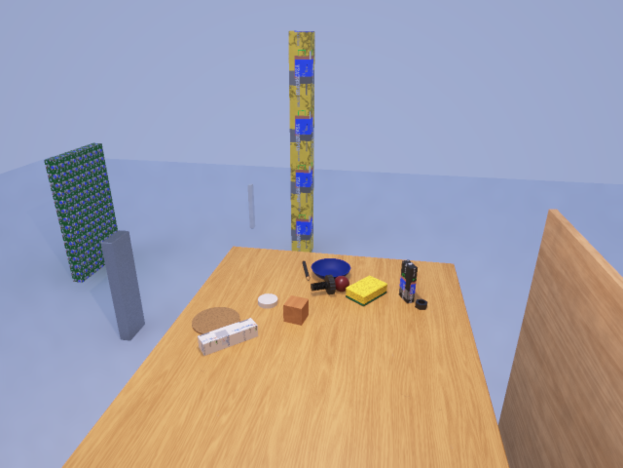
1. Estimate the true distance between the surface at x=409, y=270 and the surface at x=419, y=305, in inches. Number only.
3.3
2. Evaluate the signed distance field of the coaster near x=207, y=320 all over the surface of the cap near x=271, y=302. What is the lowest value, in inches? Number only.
2.2
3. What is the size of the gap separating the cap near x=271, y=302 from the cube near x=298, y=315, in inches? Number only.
1.7
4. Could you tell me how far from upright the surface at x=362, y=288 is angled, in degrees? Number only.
90
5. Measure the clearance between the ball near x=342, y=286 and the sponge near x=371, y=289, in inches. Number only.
0.3
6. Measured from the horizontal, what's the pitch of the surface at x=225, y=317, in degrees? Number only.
0
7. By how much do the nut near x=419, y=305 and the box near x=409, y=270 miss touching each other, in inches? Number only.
0.3
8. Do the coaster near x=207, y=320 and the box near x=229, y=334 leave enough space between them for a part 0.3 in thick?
yes
